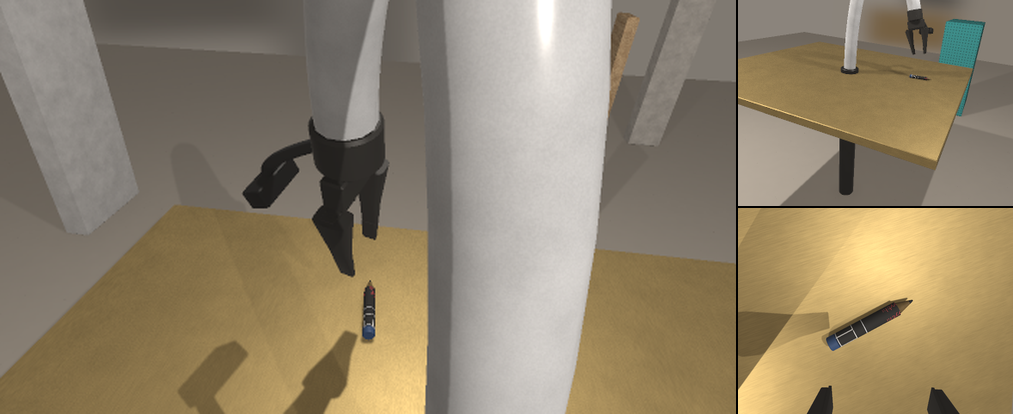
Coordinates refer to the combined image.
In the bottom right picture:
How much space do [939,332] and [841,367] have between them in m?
0.14

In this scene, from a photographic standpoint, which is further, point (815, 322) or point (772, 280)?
point (815, 322)

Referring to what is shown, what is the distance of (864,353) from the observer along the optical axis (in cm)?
24.1

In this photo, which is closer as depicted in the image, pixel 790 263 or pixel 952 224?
pixel 790 263

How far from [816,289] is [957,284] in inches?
6.65

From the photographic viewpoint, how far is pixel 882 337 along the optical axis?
24.2cm

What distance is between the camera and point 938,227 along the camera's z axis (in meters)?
0.21

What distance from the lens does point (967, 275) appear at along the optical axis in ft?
0.81

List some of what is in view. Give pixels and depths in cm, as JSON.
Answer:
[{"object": "marker", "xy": [866, 325], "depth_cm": 21.0}]

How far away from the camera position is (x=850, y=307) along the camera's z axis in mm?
214

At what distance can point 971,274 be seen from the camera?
248 millimetres

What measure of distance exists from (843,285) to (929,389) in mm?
208

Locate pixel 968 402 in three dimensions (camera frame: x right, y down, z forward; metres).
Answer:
(0.157, 0.154, 0.341)

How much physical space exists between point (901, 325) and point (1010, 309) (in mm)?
169

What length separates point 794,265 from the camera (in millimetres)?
182

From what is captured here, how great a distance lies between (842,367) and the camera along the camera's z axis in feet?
0.78

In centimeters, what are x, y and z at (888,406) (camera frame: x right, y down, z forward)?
(1.9, 13.8, 28.7)
